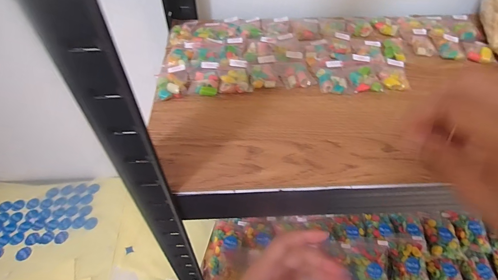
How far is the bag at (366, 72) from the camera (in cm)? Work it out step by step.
Edges: (352, 54), (370, 91)
True size ≈ 4.7 cm
Apparent size = √((370 - 352)² + (91 - 54)²) = 41 px
Focal length ≈ 300 px
Distance = focal length × true size / apparent size = 300 × 4.7 / 41 = 34.4 cm
